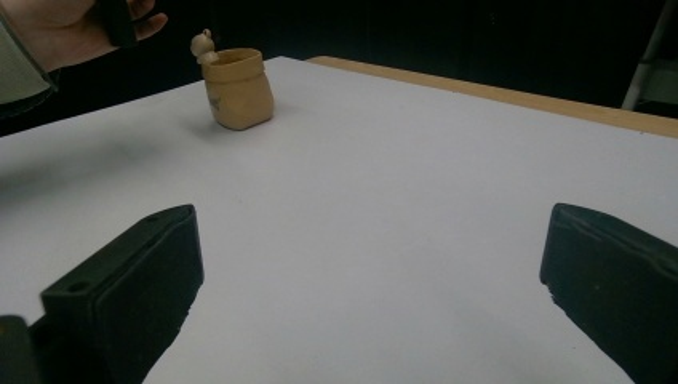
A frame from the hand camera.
Input: Between point [282, 332] and point [71, 216], which is nearer the lens?
1) point [71, 216] 2) point [282, 332]
Output: 2)
Input: Based on this photo, what's the distance between the cup @ [237, 90] and point [71, 216]?
1) 0.064 m 2) 0.036 m 3) 0.202 m 4) 0.114 m
Output: 3)
Input: How far away does point [579, 178] sit from the point where this was shot?
1) 0.541 m 2) 0.277 m 3) 0.141 m
Output: 2)
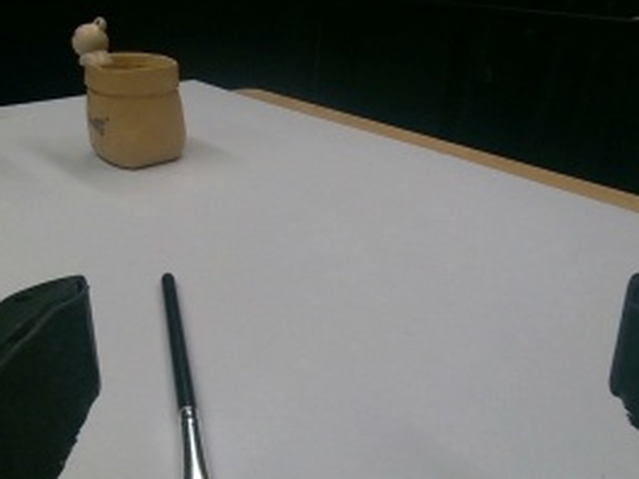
Input: Between point [158, 221] and the brush @ [182, 385], which is nearer the lens?
1) point [158, 221] 2) the brush @ [182, 385]
Output: 2)
Input: Based on this photo, what's the distance between point [158, 221] and the brush @ [182, 385]?
1) 0.592 m 2) 0.161 m 3) 0.308 m
Output: 2)
Input: How far away does point [216, 286] sit from the point where this was shot?
1) 0.277 m 2) 0.536 m
Output: 1)
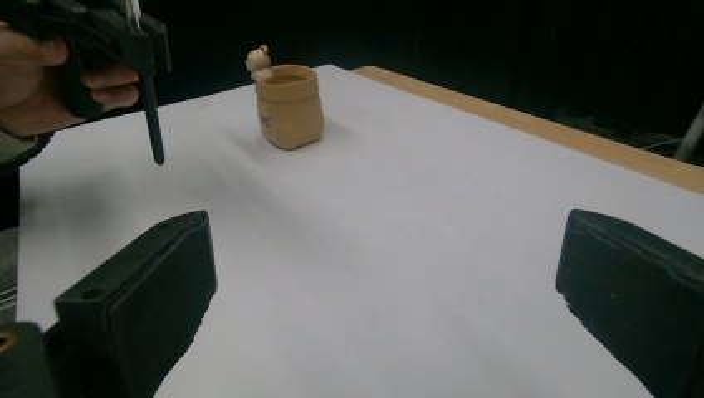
Input: Between point [580, 174] and point [132, 130], which is nearer the lens?
1) point [132, 130] 2) point [580, 174]
Output: 2)
Input: Based on this photo, what's the distance between the cup @ [291, 108] and point [631, 50]?
1) 1.717 m 2) 12.672 m 3) 3.343 m 4) 6.508 m
Output: 1)
Input: How far away does point [638, 310] sit from the point where this was shot?
1) 0.284 m 2) 0.139 m 3) 0.582 m 4) 0.068 m
Output: 4)
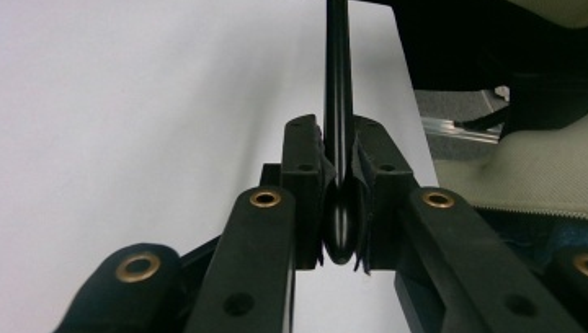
Input: Between point [31, 92] and the sleeve @ [562, 160], which is nearer the lens?
1) the sleeve @ [562, 160] 2) point [31, 92]
Output: 1)
Input: Based on this photo, what's the distance between the sleeve @ [562, 160] and point [281, 131]?
1) 0.107 m 2) 0.055 m 3) 0.208 m 4) 0.029 m
Output: 3)
Input: How far away does point [418, 330] sit from the point where this was shot?
1) 0.071 m 2) 0.258 m 3) 0.038 m 4) 0.136 m
Output: 1)
